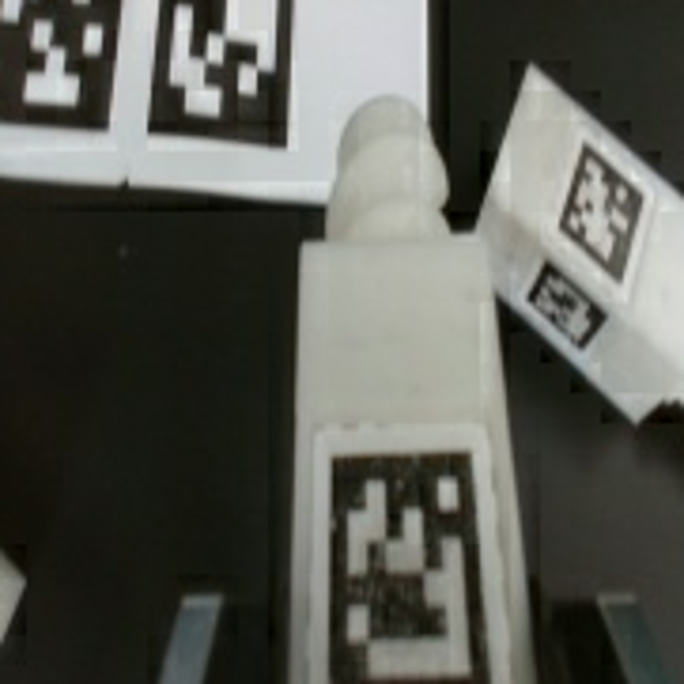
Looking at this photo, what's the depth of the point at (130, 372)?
193 mm.
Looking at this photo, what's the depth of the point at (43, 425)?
189 mm.
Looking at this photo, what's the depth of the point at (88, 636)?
178 mm.
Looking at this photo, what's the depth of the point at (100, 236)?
201 mm.
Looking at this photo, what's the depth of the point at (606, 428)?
193 mm.
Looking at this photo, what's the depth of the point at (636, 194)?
175 mm.
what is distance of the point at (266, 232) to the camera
203 mm.
